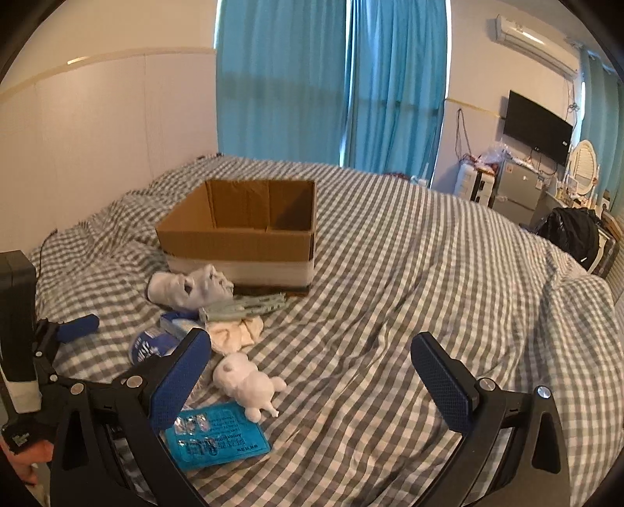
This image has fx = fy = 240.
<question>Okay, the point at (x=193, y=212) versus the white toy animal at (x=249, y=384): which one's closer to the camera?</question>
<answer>the white toy animal at (x=249, y=384)</answer>
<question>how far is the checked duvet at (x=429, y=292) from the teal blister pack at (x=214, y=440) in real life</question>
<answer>approximately 32.3 centimetres</answer>
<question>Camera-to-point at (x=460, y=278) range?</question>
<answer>approximately 33.2 centimetres</answer>
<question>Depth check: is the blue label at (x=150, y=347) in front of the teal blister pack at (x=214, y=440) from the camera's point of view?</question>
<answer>no</answer>
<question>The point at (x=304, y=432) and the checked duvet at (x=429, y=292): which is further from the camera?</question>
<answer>the checked duvet at (x=429, y=292)</answer>
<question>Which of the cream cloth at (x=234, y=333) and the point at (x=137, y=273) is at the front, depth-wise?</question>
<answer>the cream cloth at (x=234, y=333)</answer>
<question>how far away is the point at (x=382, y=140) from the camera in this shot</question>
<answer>approximately 205.6 centimetres</answer>
